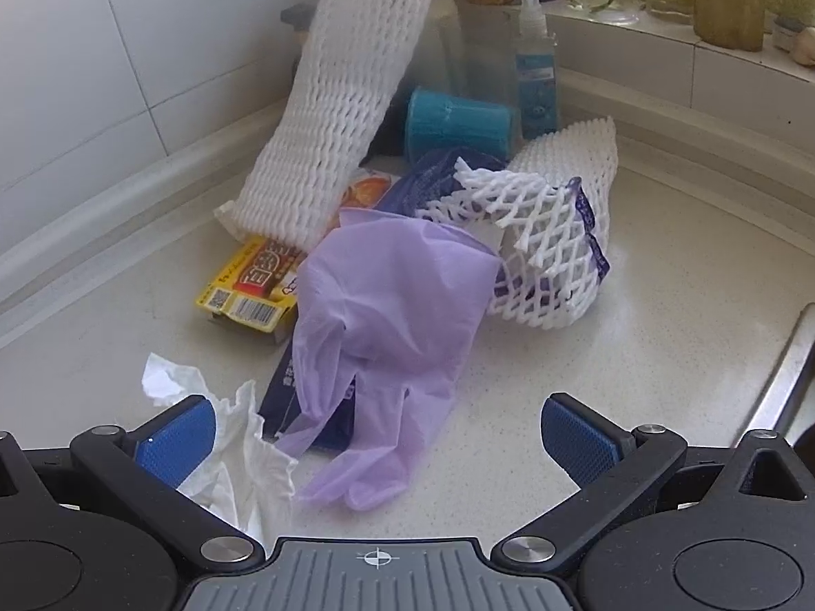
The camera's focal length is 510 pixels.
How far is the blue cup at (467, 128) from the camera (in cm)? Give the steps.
Actual span ≈ 8.5 cm
Edges: (405, 125), (512, 131)
Apparent span = √((512 − 405)² + (131 − 125)²) = 107 px
Depth = focal length × actual span ÷ apparent span = 510 × 8.5 ÷ 107 = 40.5 cm
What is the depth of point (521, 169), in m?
0.327
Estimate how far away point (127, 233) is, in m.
0.409
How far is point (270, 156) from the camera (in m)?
0.354
